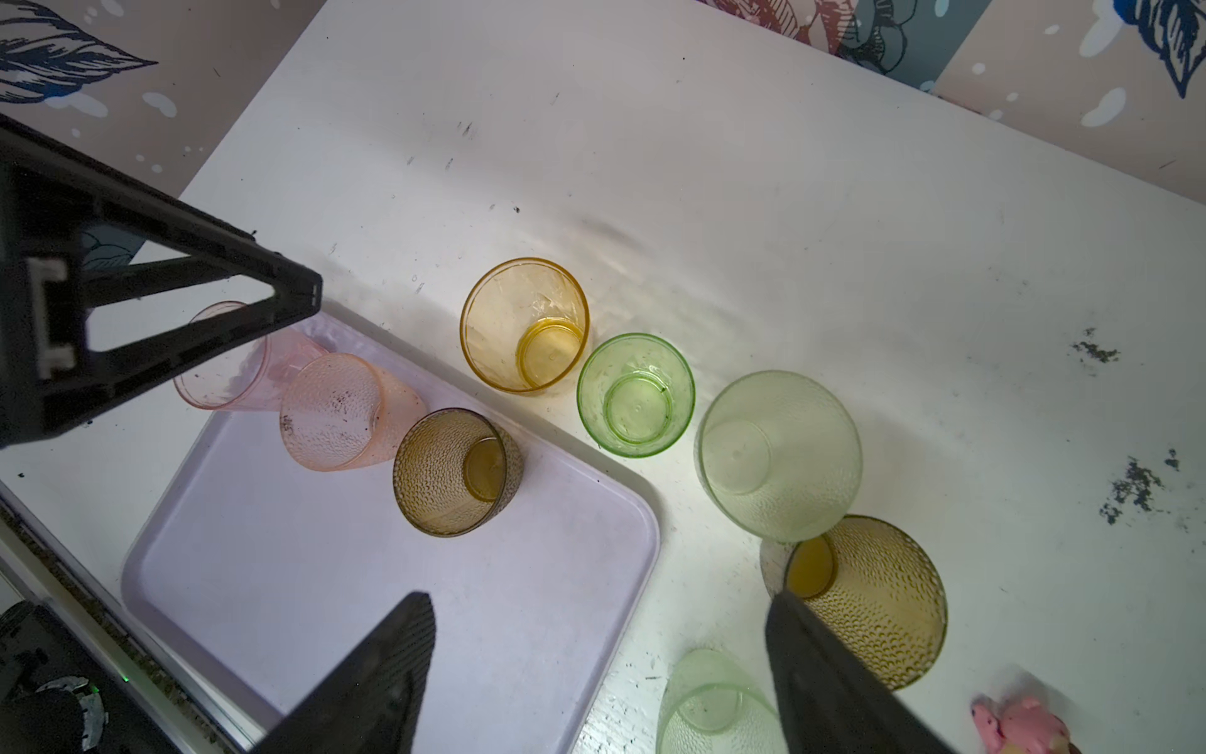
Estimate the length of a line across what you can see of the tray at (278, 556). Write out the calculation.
Physical size ≈ 38.2 cm
Edge pixels: (188, 456), (594, 693)
Size in pixels = √((594 − 188)² + (693 − 456)²) = 470 px
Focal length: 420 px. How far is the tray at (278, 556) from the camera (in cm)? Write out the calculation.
Depth = focal length × physical size / size in pixels = 420 × 38.2 / 470 = 34.1 cm
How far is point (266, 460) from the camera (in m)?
0.360
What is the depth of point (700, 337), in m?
0.345
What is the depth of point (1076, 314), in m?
0.315
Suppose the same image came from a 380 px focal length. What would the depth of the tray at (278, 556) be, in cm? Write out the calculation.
Depth = focal length × physical size / size in pixels = 380 × 38.2 / 470 = 30.9 cm
